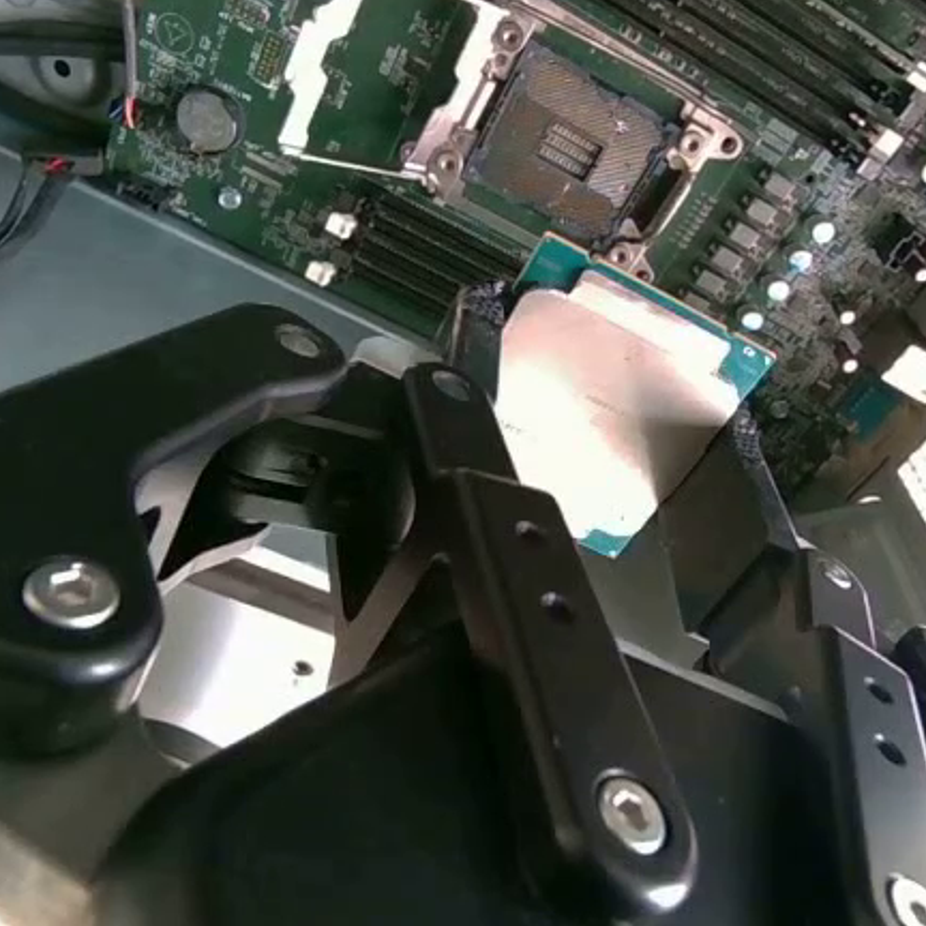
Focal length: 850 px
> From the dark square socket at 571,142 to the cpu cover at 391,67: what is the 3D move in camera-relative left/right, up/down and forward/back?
Left 0.060 metres, up 0.022 metres and back 0.010 metres
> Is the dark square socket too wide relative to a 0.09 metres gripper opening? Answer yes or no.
No
